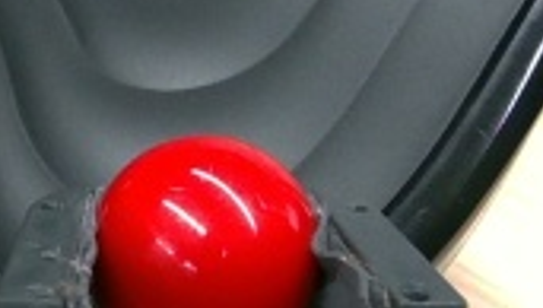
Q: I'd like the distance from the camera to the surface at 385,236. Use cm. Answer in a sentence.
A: The surface at 385,236 lies at roughly 8.7 cm from the camera.
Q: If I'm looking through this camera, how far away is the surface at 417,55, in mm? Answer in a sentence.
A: The surface at 417,55 appears at a camera distance of 139 mm.
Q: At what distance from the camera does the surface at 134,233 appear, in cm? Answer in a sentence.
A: In camera coordinates, the surface at 134,233 has a depth of 8.3 cm.
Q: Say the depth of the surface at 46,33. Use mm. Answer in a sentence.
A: The distance between the lens and the surface at 46,33 is 157 mm.
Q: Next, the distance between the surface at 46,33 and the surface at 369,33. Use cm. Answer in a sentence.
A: The straight-line distance between the surface at 46,33 and the surface at 369,33 is 7.2 cm.
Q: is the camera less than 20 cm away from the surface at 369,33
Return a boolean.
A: True
